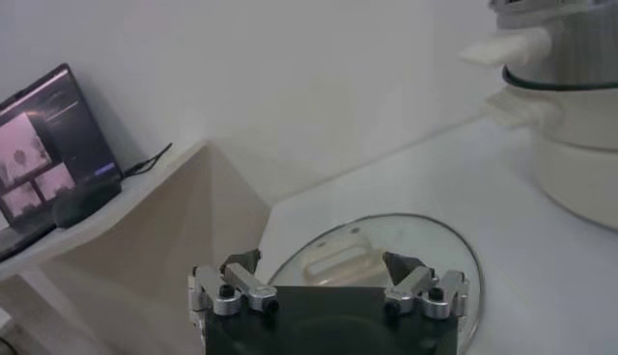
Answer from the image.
The spot at (417, 22) or the spot at (594, 265), farther from camera? Answer in a sentence. It's the spot at (417, 22).
How far apart, point to point, are the spot at (512, 99) and the spot at (417, 22)? Answer in a sentence. My estimate is 31.5 cm.
Camera-wise, the spot at (405, 233) or the spot at (275, 321), which is closer? Answer in a sentence. The spot at (275, 321) is the nearer one.
Answer this for the image: the spot at (501, 272) closer to the camera than the spot at (218, 196)? Yes
Give me the depth of the spot at (512, 99). Tell me briefly. Somewhere near 30.2 cm.
The spot at (275, 321) and the spot at (218, 196): distance? Tell me briefly. ~62.3 cm
